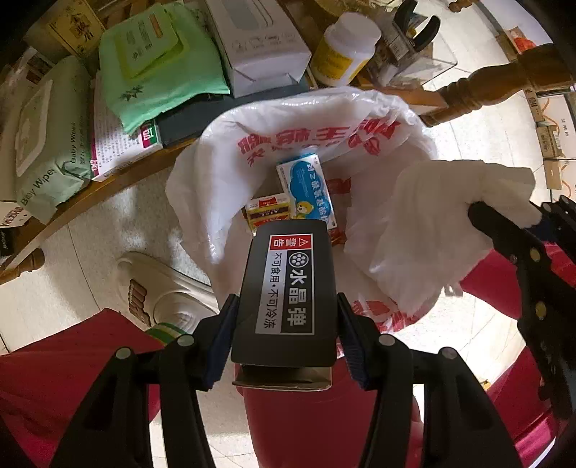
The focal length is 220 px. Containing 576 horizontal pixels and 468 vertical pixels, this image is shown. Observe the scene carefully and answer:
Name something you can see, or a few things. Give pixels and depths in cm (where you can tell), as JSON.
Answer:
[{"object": "white slipper", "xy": [158, 288], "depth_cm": 29.8}, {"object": "tissue", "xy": [454, 205], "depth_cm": 9.0}, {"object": "open white plastic bag", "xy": [288, 126], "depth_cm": 17.9}, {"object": "black box", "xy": [290, 284], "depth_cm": 11.4}, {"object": "white carton", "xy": [259, 40]}, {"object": "pill bottle", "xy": [342, 50]}]

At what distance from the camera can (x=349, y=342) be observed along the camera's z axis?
8.7 cm

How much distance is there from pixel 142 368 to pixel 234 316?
53 mm

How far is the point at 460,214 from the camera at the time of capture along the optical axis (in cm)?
8.9

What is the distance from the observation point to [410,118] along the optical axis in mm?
163

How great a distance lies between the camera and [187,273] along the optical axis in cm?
37.1

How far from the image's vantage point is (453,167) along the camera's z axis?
8.9 cm

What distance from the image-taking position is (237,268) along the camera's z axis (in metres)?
0.178

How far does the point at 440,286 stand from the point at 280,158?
234 millimetres

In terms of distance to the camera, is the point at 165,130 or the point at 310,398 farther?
the point at 310,398

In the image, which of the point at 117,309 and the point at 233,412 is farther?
the point at 233,412

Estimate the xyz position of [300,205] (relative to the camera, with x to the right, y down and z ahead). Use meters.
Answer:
(0.020, -0.052, 0.308)

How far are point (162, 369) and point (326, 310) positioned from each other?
0.076 meters

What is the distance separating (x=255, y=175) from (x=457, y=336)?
0.805m

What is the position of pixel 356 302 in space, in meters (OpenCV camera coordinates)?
(0.080, 0.069, 0.235)

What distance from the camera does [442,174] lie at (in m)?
0.092

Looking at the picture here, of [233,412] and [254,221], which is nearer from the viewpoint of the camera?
[254,221]

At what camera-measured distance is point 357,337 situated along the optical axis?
81mm
